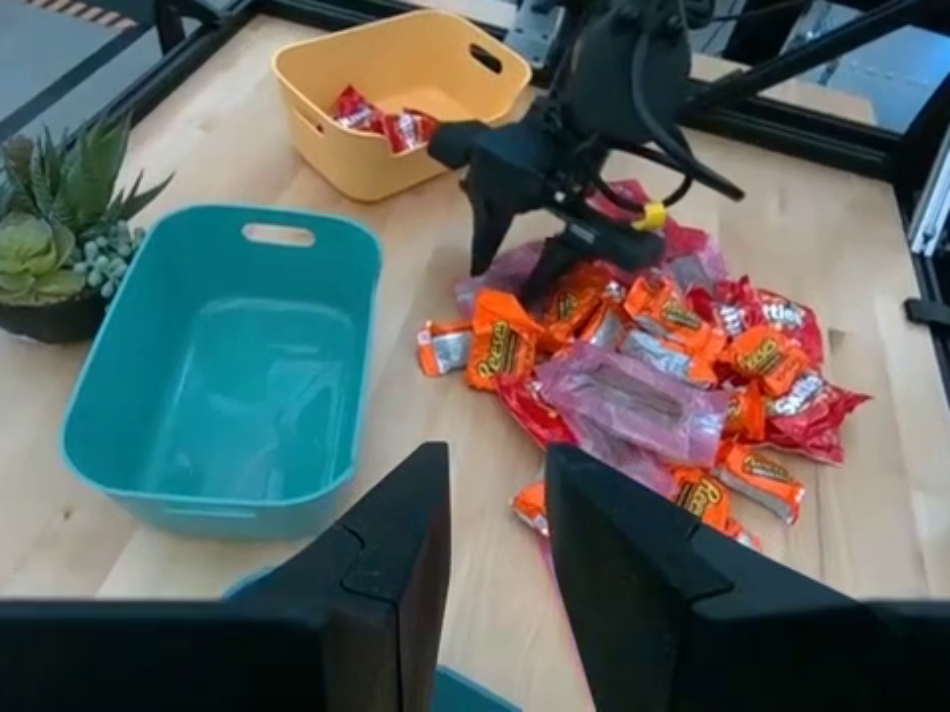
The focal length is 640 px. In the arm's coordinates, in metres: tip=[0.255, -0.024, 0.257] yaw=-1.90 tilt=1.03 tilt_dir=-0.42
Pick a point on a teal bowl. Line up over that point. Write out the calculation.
Teal bowl: at (216, 404)
Going straight down, the gripper lands: below the image
Offset right in the image ≈ -0.126 m
Offset up in the image ≈ 0.182 m
Image right, in the arm's axes = (cos(yaw), sin(yaw)) = (cos(-1.90), sin(-1.90)) = (-0.323, -0.946)
Image up, in the arm's axes = (-sin(yaw), cos(yaw)) = (0.946, -0.323)
Move = offset right * image right + offset up * image up = -0.126 * (-0.323, -0.946) + 0.182 * (0.946, -0.323) = (0.213, 0.060) m
Goal = tip + move = (0.255, -0.024) + (0.213, 0.060) = (0.468, 0.036) m
Distance to move = sqrt(0.213^2 + 0.060^2) = 0.221 m
Lined up already (within 0.02 m)? 0.221 >= 0.02, so no
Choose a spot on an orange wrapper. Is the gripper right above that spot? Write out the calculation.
Orange wrapper: at (507, 329)
Going straight down, the gripper lands: below the image
Offset right in the image ≈ 0.060 m
Offset up in the image ≈ 0.236 m
Image right, in the arm's axes = (cos(yaw), sin(yaw)) = (cos(-1.90), sin(-1.90)) = (-0.323, -0.946)
Image up, in the arm's axes = (-sin(yaw), cos(yaw)) = (0.946, -0.323)
Move = offset right * image right + offset up * image up = 0.060 * (-0.323, -0.946) + 0.236 * (0.946, -0.323) = (0.204, -0.133) m
Goal = tip + move = (0.255, -0.024) + (0.204, -0.133) = (0.459, -0.157) m
Distance to move = sqrt(0.204^2 + (-0.133)^2) = 0.244 m
Lined up (within 0.02 m)? 0.244 >= 0.02, so no
